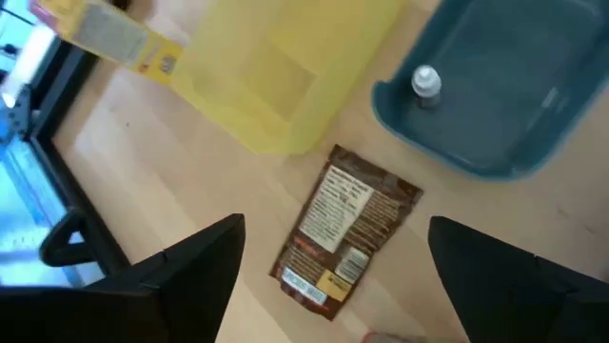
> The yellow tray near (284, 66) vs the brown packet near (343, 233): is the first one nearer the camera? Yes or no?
No
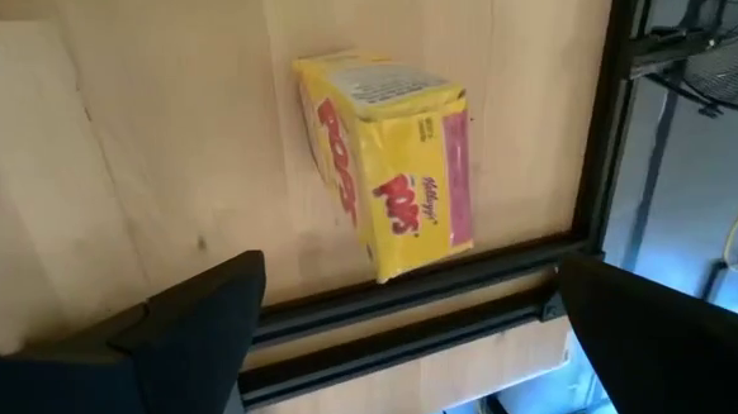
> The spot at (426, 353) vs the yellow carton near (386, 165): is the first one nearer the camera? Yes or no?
No
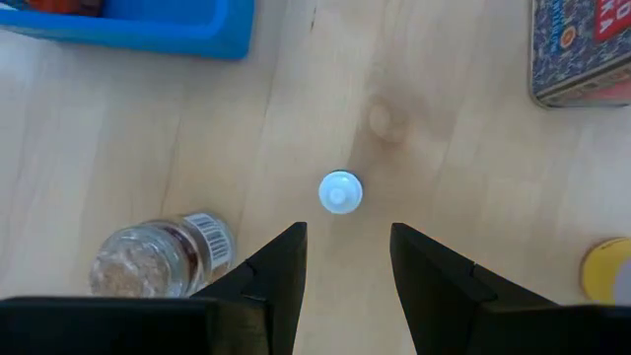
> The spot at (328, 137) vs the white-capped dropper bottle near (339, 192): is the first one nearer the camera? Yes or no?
No
